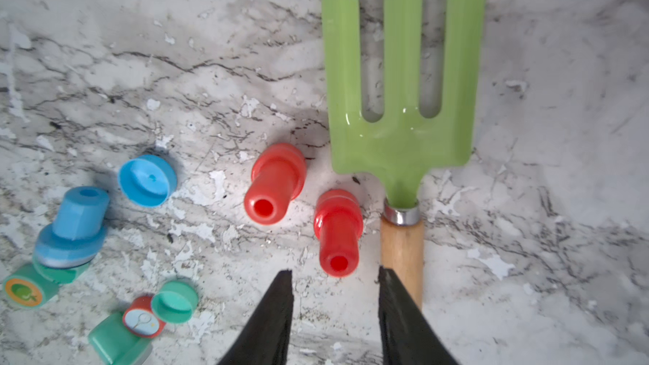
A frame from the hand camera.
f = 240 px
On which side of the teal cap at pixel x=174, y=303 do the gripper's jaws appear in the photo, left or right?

Right.

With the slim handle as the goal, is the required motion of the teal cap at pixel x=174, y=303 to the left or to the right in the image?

Right.

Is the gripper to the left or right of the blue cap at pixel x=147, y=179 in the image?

Right.

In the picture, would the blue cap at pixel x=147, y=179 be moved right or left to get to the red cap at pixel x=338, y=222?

Right.

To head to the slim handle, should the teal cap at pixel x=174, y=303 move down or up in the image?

Up.

